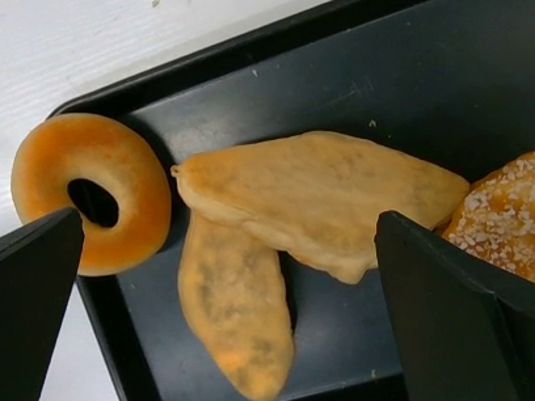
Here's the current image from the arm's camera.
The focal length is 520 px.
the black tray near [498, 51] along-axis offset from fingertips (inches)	6.0
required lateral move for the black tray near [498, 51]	right
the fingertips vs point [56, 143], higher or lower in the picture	lower
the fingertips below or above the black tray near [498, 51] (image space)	below
